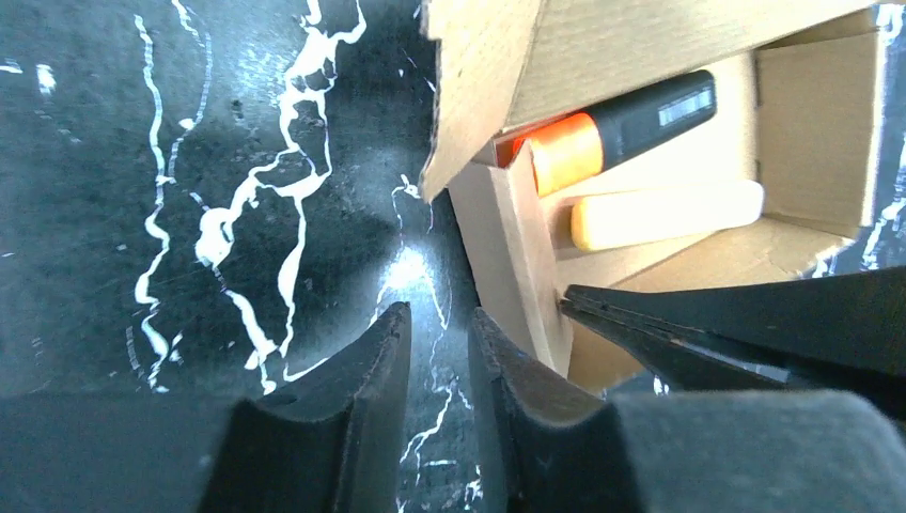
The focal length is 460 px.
Were the yellow marker located at (665,212) moved across to the gripper's other side, would it appear left of the gripper in the image?
A: yes B: no
Answer: A
From the camera's view, to sweep the yellow marker located at (665,212) away from the gripper, do you sweep to the right?
A: no B: yes
Answer: B
